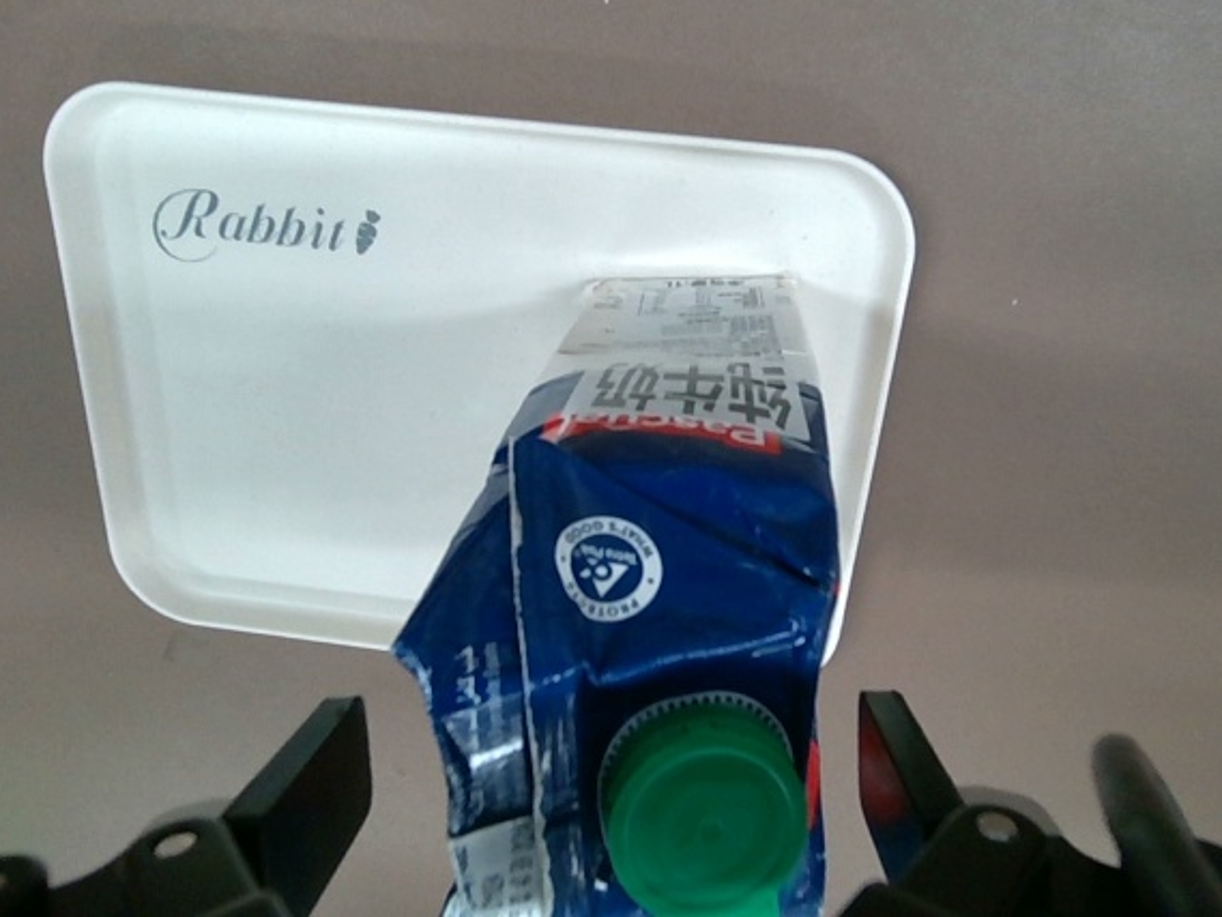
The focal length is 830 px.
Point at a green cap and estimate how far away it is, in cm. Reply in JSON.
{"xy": [703, 799], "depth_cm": 11.2}
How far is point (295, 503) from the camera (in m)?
0.33
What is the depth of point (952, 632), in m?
0.34
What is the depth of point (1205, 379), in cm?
29.5
